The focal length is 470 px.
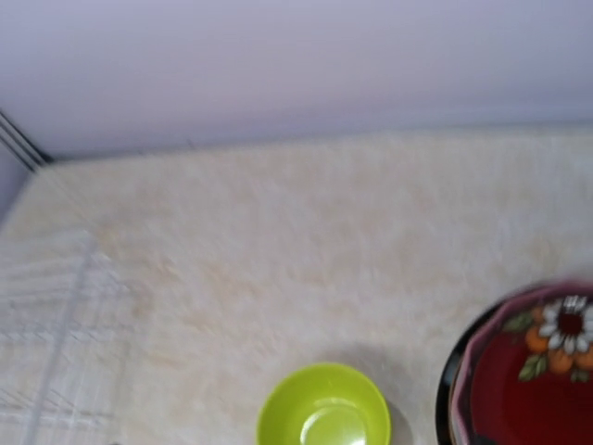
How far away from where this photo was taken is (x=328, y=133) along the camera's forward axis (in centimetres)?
65.2

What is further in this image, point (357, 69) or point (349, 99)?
point (349, 99)

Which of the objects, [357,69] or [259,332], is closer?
[259,332]

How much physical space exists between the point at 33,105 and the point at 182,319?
537 mm

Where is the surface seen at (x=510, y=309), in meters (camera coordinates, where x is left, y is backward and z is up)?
(-0.174, -0.352, -0.068)

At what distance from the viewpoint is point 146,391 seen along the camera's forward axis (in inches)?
19.47

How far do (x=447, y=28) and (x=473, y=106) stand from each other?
118mm

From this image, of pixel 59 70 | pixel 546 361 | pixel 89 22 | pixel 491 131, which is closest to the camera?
pixel 546 361

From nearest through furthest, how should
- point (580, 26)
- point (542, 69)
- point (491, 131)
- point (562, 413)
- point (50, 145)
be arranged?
1. point (562, 413)
2. point (580, 26)
3. point (542, 69)
4. point (491, 131)
5. point (50, 145)

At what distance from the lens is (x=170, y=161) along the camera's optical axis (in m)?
0.730

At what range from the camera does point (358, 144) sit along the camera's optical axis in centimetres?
60.4

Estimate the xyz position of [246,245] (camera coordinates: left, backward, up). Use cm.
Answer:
(5.4, -57.0, -2.7)

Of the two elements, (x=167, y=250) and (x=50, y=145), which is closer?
(x=167, y=250)

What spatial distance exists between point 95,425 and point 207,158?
39.9cm

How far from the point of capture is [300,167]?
0.616 m

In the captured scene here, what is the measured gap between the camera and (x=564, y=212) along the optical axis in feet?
1.459

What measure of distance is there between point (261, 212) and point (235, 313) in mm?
139

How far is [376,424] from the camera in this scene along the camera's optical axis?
37.7cm

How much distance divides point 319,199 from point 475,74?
9.55 inches

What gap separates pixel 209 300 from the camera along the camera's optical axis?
53.9 centimetres

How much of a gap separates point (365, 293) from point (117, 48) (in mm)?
484

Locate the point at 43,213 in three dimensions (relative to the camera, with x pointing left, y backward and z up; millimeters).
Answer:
(444, -784, 16)

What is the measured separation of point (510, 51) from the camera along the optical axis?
49.0cm
